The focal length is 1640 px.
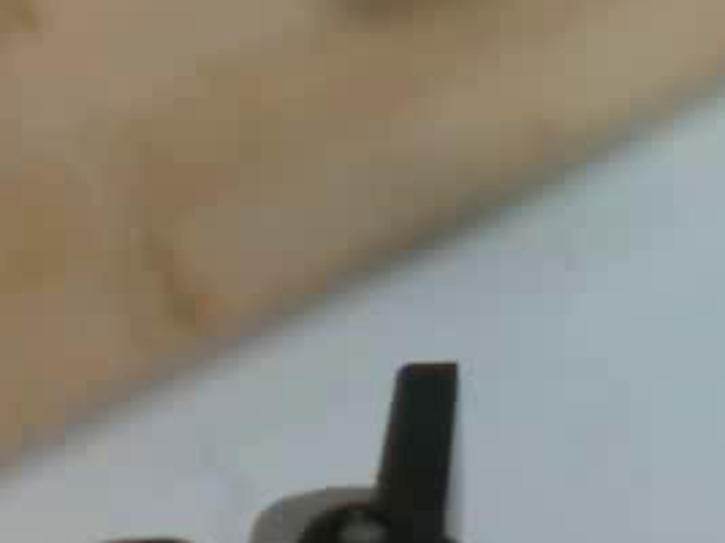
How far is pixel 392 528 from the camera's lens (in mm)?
134

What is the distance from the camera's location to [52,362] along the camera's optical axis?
1.115 ft

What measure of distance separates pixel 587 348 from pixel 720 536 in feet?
0.158

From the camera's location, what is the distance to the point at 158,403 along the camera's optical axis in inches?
13.81

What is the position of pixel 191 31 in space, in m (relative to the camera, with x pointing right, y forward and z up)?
(-0.036, 0.346, 0.050)

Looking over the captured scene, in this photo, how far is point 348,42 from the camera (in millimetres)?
344

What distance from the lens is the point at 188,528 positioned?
349 millimetres

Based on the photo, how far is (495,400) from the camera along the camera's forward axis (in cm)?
35.1

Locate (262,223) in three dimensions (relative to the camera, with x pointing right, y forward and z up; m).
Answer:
(-0.020, 0.341, 0.010)

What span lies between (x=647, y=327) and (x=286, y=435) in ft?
0.262

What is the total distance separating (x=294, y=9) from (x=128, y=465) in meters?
0.100

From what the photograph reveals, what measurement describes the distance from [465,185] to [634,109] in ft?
0.131

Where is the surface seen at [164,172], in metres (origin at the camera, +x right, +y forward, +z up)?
(-0.040, 0.343, 0.021)

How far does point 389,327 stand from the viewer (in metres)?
0.353

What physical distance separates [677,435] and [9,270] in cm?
14.2

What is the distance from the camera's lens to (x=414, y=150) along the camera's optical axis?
1.122ft

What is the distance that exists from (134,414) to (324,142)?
0.223 ft

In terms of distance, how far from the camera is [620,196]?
13.95 inches
